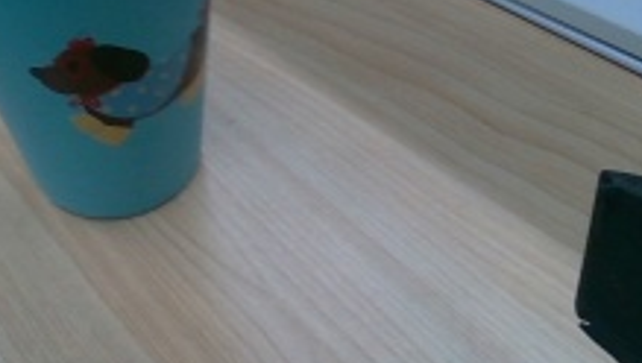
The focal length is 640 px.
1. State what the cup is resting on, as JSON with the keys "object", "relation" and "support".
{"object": "cup", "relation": "on", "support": "wood-grain surface"}
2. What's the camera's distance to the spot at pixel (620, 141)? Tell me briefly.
Estimated at 0.247 m.
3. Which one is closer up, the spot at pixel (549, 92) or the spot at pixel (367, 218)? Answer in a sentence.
The spot at pixel (367, 218) is closer.
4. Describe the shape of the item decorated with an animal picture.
It is roughly cylindrical, narrowing slightly toward the bottom.
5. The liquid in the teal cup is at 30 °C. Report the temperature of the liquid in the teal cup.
The liquid in the teal cup is at 30 °C.
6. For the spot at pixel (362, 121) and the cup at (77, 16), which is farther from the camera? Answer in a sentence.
The spot at pixel (362, 121) lies farther out.
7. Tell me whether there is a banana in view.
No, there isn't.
